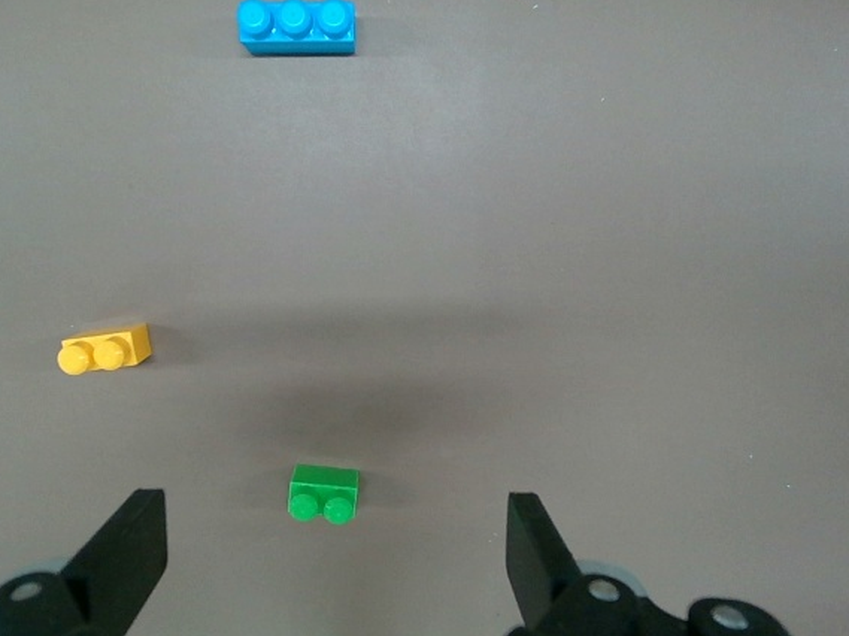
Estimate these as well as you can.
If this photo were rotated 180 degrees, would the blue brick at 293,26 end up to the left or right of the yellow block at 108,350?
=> left
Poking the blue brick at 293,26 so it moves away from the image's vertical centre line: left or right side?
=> right
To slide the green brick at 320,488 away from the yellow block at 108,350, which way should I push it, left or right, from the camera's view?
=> right
